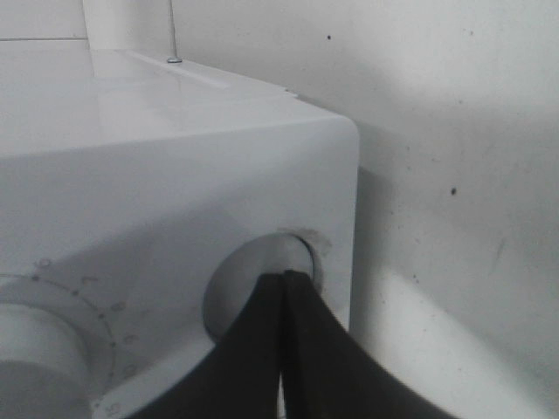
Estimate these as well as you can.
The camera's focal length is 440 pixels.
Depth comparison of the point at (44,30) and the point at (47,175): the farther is the point at (44,30).
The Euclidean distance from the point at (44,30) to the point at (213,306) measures 83 centimetres.
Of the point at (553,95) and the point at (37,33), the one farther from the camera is the point at (37,33).
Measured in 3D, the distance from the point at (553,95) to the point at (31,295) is 11 centimetres.
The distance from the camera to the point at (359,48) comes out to 14 centimetres.
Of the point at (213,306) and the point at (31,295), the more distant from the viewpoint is the point at (213,306).
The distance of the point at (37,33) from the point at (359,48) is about 81 centimetres.
